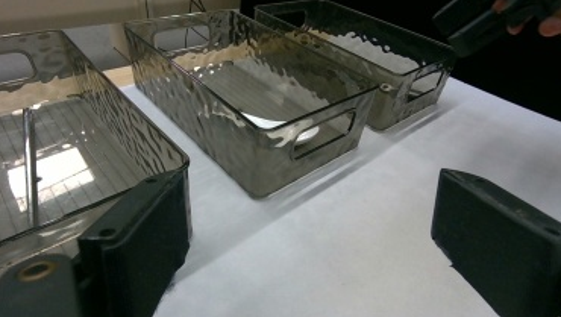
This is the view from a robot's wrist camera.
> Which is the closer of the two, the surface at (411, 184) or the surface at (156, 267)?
surface at (156, 267)
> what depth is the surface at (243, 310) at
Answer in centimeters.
21.4
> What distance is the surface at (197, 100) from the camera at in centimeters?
30.2
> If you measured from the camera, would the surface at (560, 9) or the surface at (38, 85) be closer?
surface at (560, 9)
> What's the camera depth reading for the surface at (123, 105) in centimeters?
26.8
